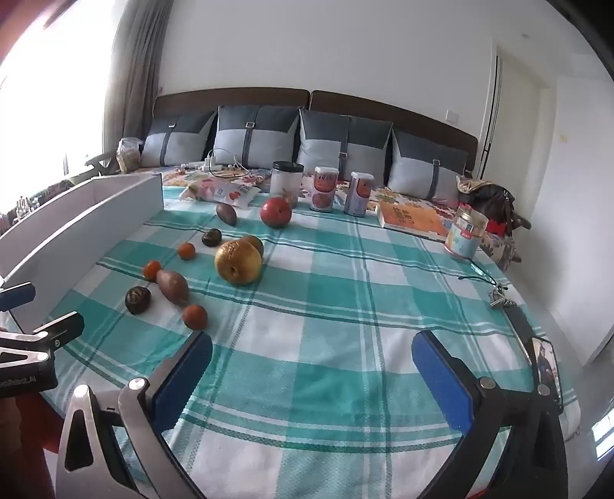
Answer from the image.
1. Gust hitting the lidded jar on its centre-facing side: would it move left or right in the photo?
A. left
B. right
B
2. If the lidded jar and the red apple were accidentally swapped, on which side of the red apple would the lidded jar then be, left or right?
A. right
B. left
B
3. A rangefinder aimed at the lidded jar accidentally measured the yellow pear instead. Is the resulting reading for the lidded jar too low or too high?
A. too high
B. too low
B
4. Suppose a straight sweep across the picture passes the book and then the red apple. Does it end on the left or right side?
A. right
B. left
B
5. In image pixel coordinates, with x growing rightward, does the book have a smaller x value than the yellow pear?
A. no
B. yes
A
